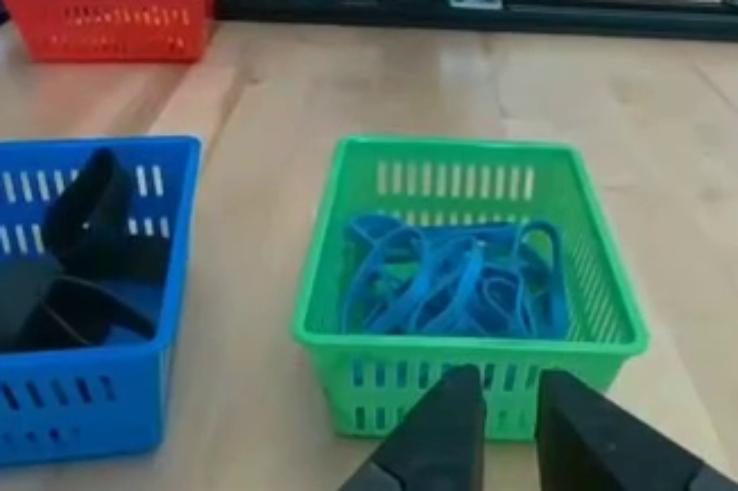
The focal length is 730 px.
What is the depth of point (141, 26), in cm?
52.8
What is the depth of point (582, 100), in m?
0.539
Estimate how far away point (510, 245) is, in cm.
30.3
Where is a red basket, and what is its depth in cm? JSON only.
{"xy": [100, 7], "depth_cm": 51.6}
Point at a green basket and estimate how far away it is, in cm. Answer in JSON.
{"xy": [422, 179], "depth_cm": 34.9}
